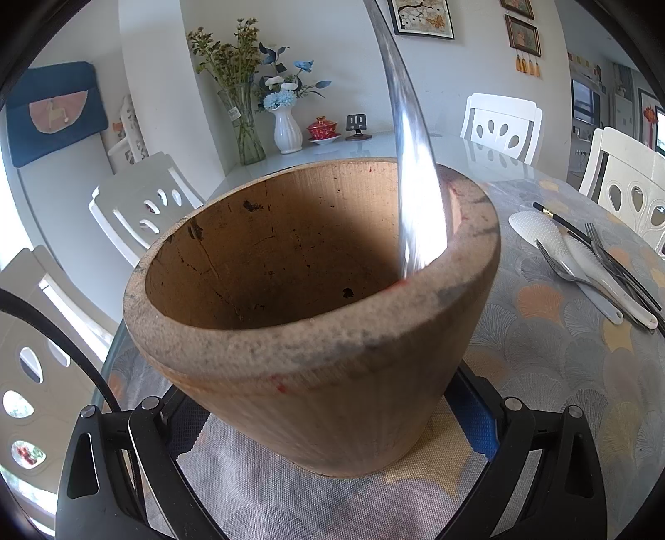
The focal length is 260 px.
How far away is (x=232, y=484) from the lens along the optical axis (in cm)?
10.4

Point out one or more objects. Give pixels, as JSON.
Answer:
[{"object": "thick-walled wooden cup", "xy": [316, 362]}]

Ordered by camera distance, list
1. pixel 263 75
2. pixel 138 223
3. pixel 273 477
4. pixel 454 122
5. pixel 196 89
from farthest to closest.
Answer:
pixel 454 122
pixel 263 75
pixel 196 89
pixel 138 223
pixel 273 477

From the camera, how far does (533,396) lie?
11.2 centimetres

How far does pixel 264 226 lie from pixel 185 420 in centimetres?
9.0

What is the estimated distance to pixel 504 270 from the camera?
203 mm

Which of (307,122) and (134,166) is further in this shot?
(307,122)

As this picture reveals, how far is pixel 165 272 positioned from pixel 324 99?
0.958m

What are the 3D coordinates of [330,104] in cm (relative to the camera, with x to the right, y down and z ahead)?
(-0.4, -64.0, 79.2)

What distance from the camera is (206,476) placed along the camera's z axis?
0.107 m

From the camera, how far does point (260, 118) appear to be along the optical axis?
752mm

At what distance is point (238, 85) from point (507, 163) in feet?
2.763

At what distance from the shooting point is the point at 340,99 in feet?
2.585

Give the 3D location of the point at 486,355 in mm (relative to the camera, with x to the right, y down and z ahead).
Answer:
(105, 53, 146)

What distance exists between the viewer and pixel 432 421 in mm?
125

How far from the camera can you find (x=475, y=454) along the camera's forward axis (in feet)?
0.328

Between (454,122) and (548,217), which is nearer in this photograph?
(548,217)

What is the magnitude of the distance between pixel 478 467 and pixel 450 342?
11.8 centimetres
